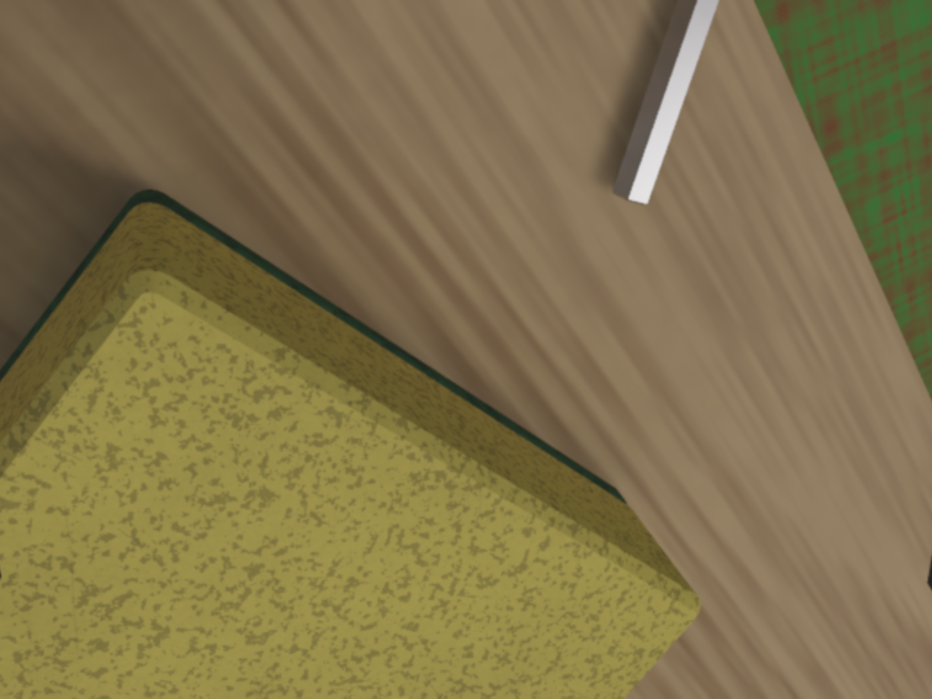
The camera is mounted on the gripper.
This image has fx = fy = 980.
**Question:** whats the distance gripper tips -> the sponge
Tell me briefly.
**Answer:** Around 3.6 centimeters, I'd say.

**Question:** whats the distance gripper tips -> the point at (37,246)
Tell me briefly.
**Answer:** Around 8.4 centimeters, I'd say.

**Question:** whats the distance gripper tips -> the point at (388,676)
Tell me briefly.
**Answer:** Around 5.2 centimeters, I'd say.

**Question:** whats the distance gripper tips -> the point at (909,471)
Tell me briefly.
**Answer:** Around 15.4 centimeters, I'd say.

